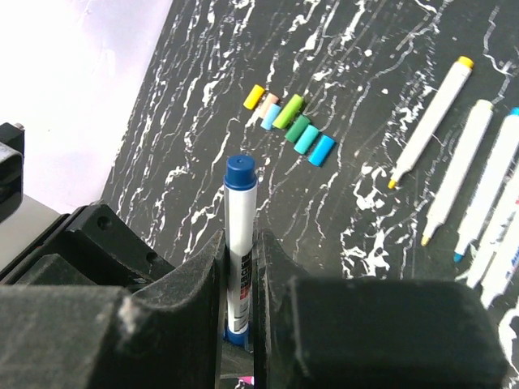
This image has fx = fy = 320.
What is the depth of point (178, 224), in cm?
48.2
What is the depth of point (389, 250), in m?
0.261
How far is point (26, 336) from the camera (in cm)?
3.0
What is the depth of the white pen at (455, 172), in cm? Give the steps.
Actual size ≈ 11.2 cm
Edge pixels: (426, 245), (486, 100)
Size in pixels = √((486 − 426)² + (245 − 100)²) = 157 px
Distance from the camera = focal length × actual size / size in pixels = 320 × 11.2 / 157 = 22.8 cm
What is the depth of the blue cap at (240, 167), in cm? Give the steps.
Actual size ≈ 1.1 cm
Edge pixels: (240, 155), (240, 190)
Size in pixels = 190 − 155 = 35 px
Distance from the camera = focal length × actual size / size in pixels = 320 × 1.1 / 35 = 10.1 cm
